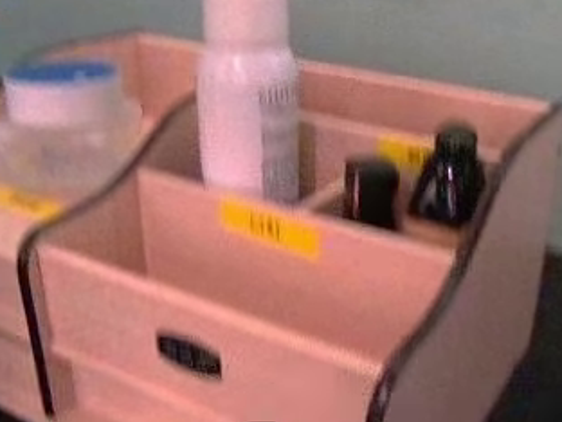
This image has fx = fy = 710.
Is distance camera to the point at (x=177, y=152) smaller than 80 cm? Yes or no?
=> yes
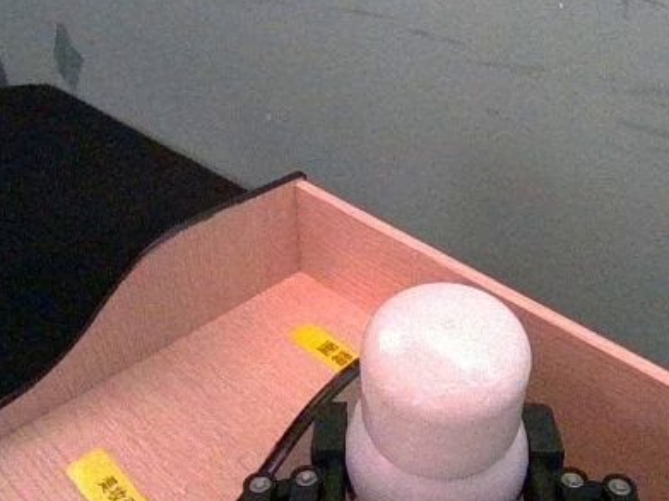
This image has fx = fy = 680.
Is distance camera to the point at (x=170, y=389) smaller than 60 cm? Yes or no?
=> yes
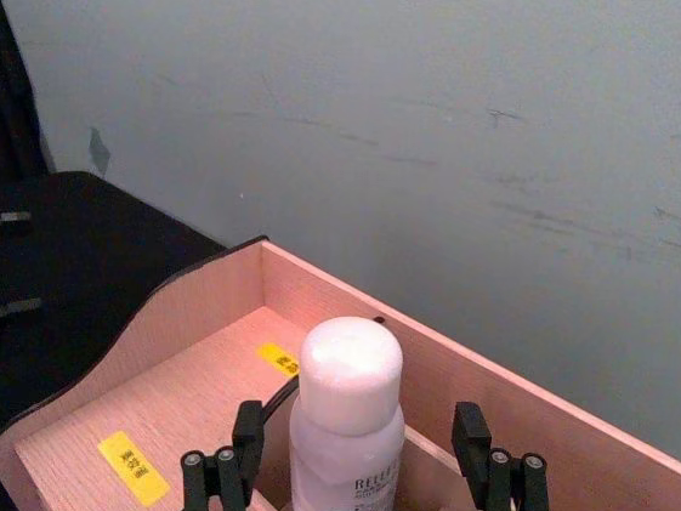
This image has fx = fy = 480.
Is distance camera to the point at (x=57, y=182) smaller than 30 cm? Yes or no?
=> no
